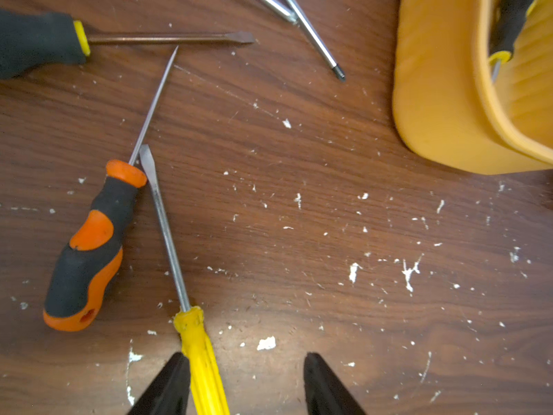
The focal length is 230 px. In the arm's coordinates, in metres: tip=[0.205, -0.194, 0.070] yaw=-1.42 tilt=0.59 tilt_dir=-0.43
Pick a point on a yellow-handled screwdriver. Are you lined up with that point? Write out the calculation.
Yellow-handled screwdriver: at (199, 351)
Going straight down, the gripper lands at: (214, 312)
Offset right in the image ≈ -0.012 m
Offset up in the image ≈ -0.013 m
Image right, in the arm's axes = (cos(yaw), sin(yaw)) = (cos(-1.42), sin(-1.42)) = (0.150, -0.989)
Image up, in the arm's axes = (-sin(yaw), cos(yaw)) = (0.989, 0.150)
Move = offset right × image right + offset up × image up = -0.012 × (0.150, -0.989) + (-0.013) × (0.989, 0.150) = (-0.015, 0.010) m
Target = tip + move = (0.205, -0.194) + (-0.015, 0.010) = (0.190, -0.184) m
Length of the move = √((-0.015)² + 0.010²) = 0.018 m
Lined up (within 0.02 m)? 0.018 < 0.02, so yes
